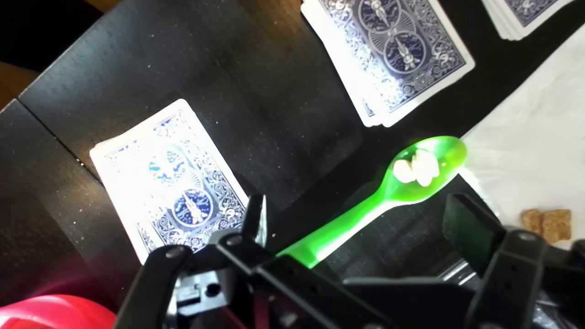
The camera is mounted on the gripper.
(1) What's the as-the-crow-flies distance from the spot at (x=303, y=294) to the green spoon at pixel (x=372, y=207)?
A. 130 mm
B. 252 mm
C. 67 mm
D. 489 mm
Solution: A
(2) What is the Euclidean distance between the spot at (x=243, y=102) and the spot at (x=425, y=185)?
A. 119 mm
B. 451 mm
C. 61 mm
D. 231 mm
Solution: A
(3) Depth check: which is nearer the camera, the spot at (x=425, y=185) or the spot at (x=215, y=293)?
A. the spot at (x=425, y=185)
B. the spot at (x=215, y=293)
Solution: B
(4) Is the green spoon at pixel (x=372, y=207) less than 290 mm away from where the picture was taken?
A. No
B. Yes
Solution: B
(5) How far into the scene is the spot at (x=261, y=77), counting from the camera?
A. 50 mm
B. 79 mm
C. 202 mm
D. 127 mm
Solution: C
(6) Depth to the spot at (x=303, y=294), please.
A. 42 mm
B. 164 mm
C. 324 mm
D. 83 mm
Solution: D
